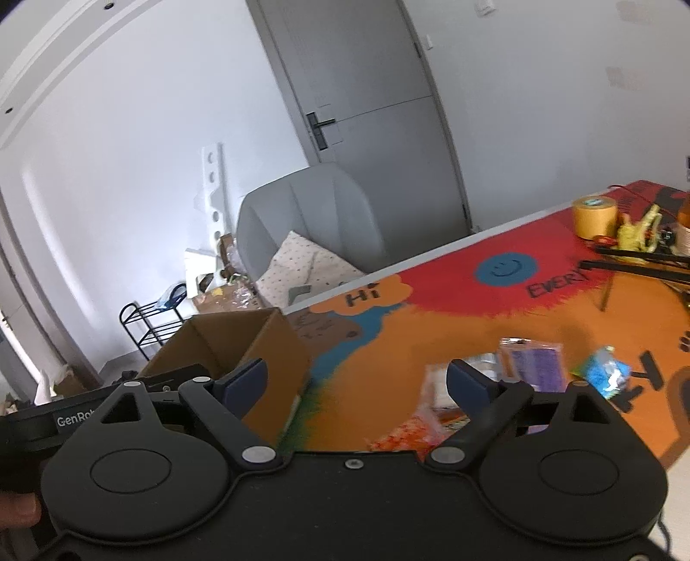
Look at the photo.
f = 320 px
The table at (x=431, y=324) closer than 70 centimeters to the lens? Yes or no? yes
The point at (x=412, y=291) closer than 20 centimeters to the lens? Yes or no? no
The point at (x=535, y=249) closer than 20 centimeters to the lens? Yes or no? no
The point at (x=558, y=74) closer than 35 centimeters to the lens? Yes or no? no
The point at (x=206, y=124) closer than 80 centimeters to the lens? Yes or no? no
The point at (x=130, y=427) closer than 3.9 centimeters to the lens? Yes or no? no
